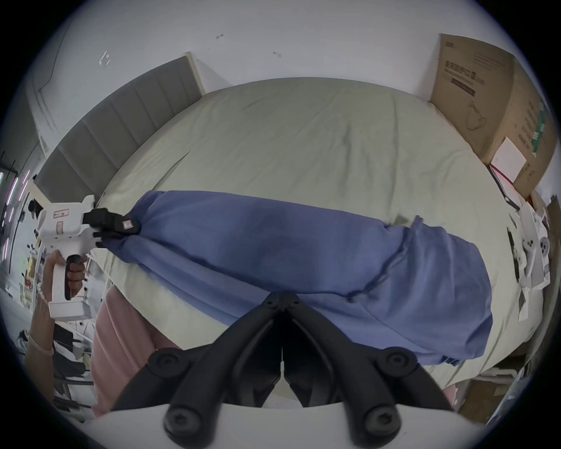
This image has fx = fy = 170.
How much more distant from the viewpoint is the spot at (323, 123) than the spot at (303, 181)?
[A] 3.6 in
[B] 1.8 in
A
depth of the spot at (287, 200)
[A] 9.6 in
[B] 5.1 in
A
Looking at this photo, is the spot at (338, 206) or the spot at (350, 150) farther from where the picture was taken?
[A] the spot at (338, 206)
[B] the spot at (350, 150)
B
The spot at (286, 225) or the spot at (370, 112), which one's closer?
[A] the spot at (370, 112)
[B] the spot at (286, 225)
B
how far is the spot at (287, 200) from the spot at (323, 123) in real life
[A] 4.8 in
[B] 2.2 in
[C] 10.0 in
C
